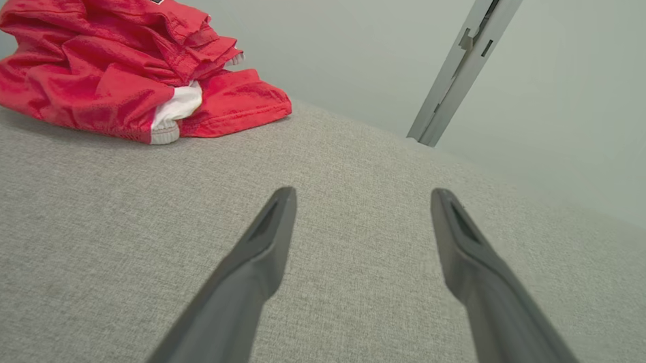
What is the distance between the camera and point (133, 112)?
26.1 cm
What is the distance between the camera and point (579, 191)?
78.8 cm
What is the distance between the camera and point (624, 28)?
57.6 cm
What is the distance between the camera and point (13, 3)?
25.1 cm
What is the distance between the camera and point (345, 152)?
36.2 cm
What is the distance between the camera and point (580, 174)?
76.4 cm
